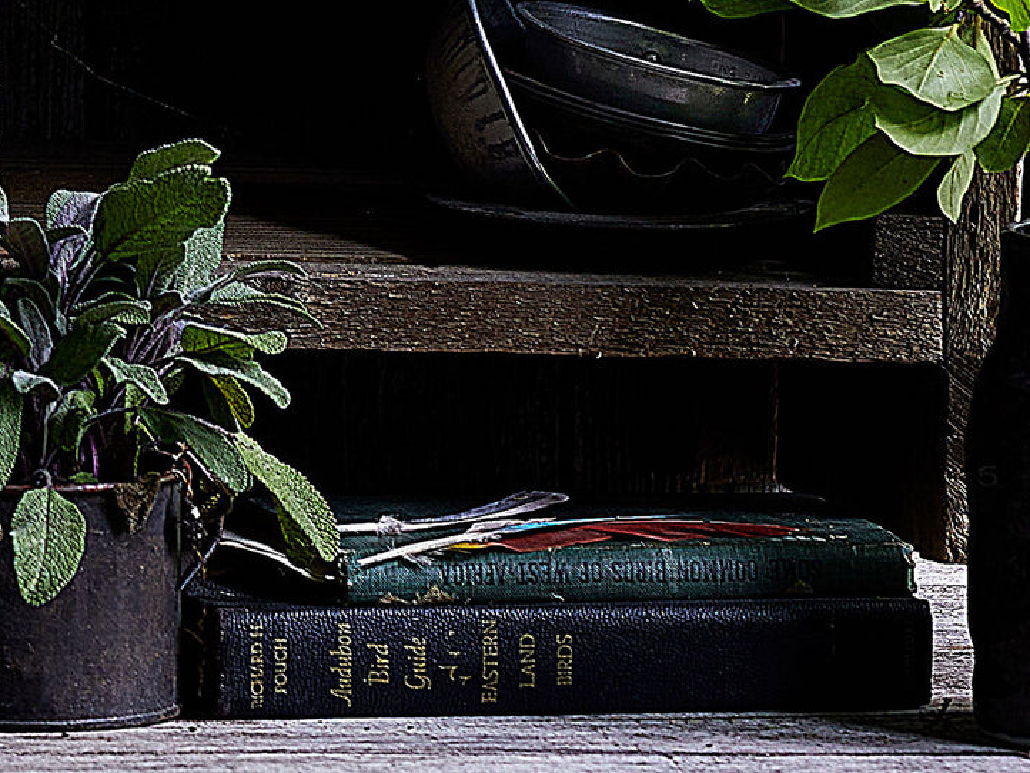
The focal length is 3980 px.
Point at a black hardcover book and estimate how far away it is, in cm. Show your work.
Position in the image: (554, 658)
Edge pixels: (194, 658), (925, 652)
Apparent span = sqrt((925 - 194)^2 + (658 - 652)^2) = 731 px
Physical span ≈ 19.4 cm
Depth = focal length * physical span / apparent span = 3980 * 19.4 / 731 = 105.6 cm
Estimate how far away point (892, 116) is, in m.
1.026
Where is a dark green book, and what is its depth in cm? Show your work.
Position in the image: (642, 559)
Edge pixels: (347, 572), (909, 552)
Apparent span = sqrt((909 - 347)^2 + (572 - 552)^2) = 562 px
Physical span ≈ 15.2 cm
Depth = focal length * physical span / apparent span = 3980 * 15.2 / 562 = 107.6 cm
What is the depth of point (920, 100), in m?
1.026
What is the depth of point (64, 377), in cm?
103.9
